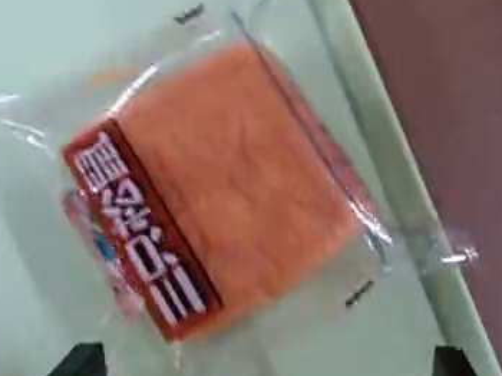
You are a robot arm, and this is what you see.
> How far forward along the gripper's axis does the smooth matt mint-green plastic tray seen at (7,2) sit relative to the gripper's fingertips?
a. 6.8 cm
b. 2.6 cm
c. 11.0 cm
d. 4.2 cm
a.
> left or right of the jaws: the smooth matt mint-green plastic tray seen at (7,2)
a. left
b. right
a.
